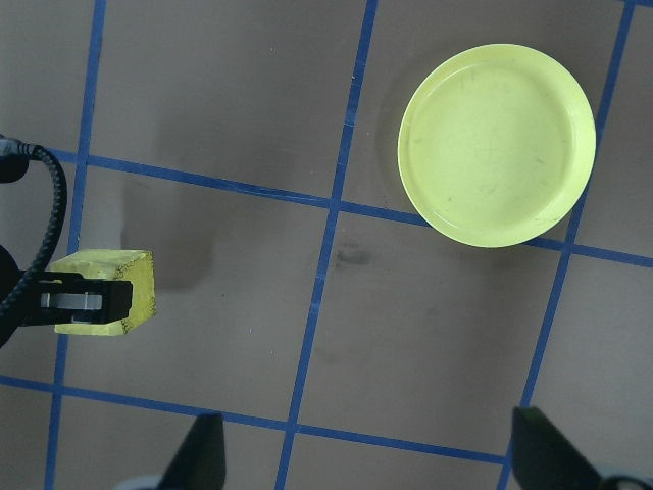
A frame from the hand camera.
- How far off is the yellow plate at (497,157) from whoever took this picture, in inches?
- 17.8 in
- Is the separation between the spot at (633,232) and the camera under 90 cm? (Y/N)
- Y
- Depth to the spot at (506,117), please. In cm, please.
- 44.6 cm
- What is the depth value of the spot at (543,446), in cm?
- 12.3 cm
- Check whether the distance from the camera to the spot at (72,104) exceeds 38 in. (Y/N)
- N
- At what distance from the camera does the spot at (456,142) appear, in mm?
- 449 mm
